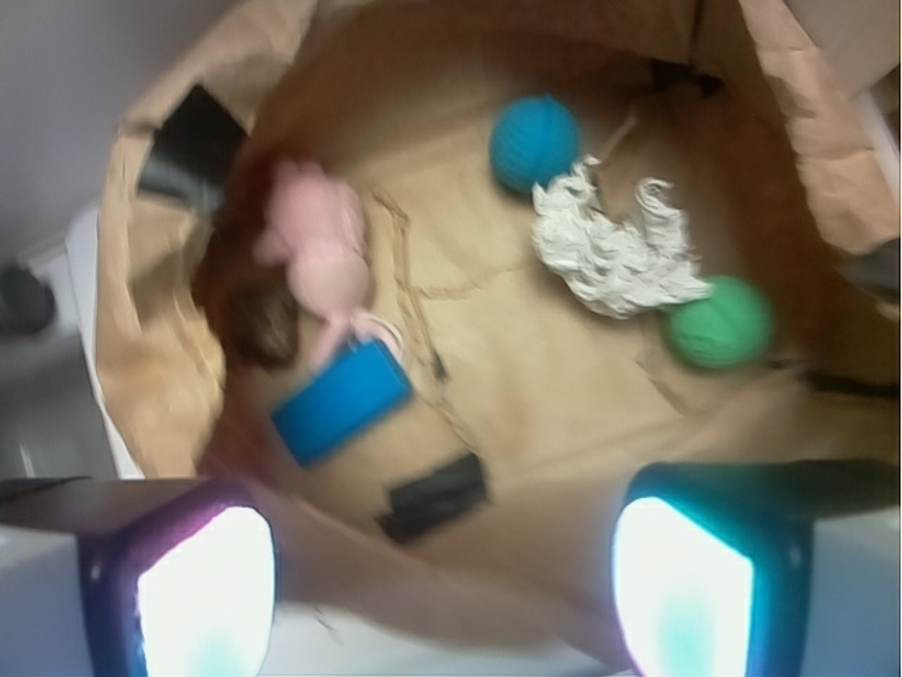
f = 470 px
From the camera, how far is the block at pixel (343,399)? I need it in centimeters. 19.7 centimeters.
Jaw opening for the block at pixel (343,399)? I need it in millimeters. 29 millimeters.
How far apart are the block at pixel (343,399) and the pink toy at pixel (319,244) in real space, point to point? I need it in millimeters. 65 millimeters.
